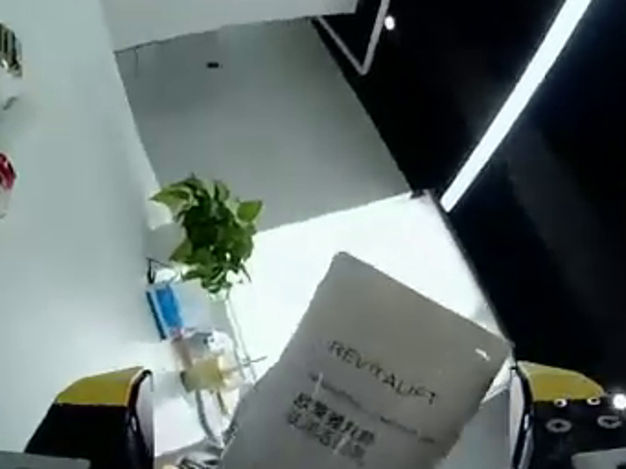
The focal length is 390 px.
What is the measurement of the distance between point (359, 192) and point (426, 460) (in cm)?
307.9

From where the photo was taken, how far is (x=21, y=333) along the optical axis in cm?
29.3

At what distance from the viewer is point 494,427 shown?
8.163ft

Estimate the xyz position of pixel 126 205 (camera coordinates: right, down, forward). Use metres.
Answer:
(-0.492, -0.068, 0.939)

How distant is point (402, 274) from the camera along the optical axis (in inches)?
114.71

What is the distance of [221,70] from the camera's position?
330.6 centimetres

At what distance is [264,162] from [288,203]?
15.62 inches

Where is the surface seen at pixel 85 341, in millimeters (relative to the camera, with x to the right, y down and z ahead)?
(-309, 152, 453)

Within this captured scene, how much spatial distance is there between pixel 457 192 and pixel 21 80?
8.457 ft

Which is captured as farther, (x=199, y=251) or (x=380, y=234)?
(x=380, y=234)

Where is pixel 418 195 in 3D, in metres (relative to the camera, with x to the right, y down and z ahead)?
(0.891, -0.317, 3.185)

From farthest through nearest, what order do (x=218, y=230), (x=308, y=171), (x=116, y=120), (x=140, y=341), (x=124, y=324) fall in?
(x=308, y=171) → (x=218, y=230) → (x=116, y=120) → (x=140, y=341) → (x=124, y=324)

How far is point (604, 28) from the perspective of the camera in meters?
1.408

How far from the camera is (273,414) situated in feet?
0.293

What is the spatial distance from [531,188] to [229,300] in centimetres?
224.0

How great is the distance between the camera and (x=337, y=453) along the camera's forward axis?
0.273 feet

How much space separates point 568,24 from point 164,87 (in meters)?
3.136

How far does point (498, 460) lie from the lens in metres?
2.383

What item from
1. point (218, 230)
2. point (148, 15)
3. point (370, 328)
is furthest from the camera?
point (148, 15)

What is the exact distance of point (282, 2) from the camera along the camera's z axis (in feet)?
8.817

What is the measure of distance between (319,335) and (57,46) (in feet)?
2.339

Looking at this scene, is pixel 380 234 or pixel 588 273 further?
pixel 380 234

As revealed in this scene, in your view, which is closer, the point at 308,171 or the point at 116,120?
the point at 116,120
